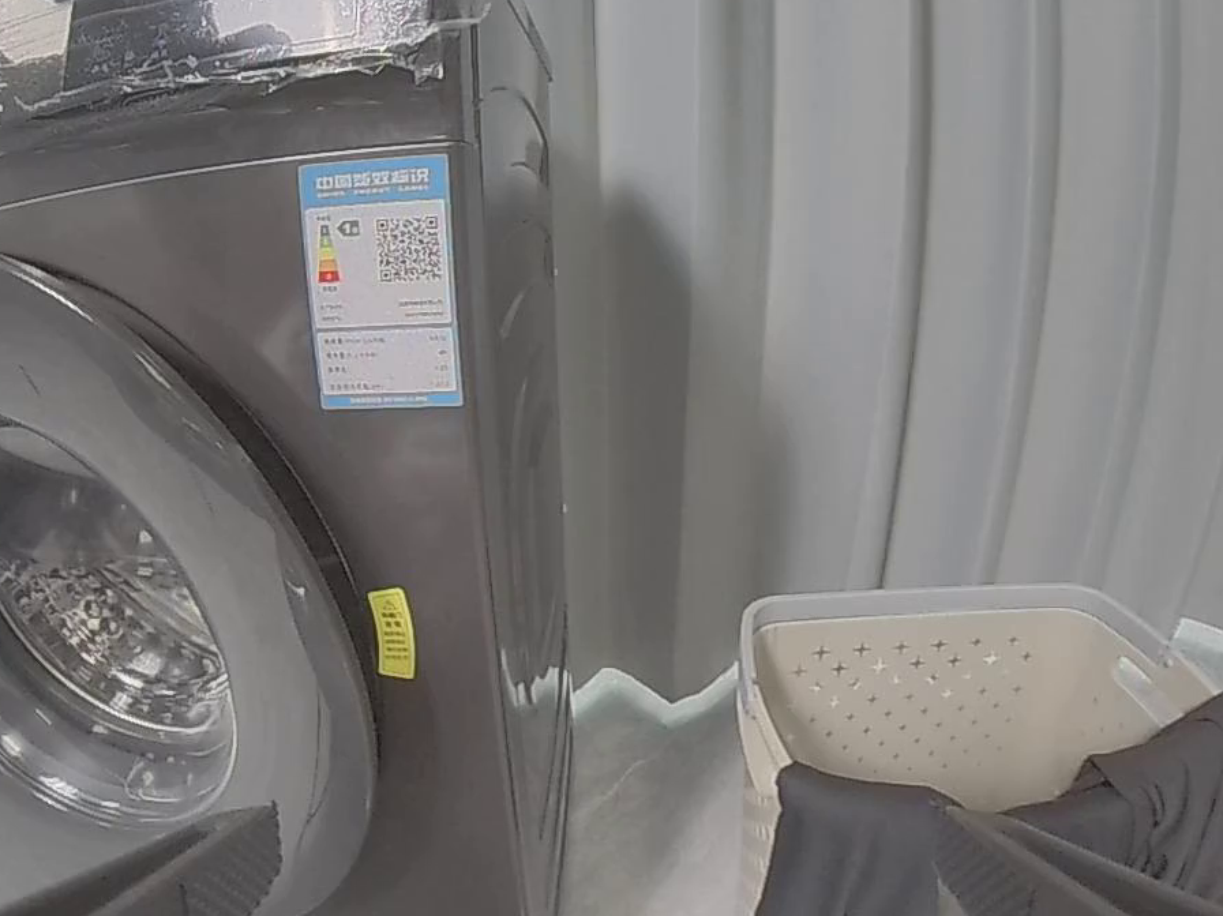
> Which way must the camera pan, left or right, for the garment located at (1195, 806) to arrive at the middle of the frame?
right
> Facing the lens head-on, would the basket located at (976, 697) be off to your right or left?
left
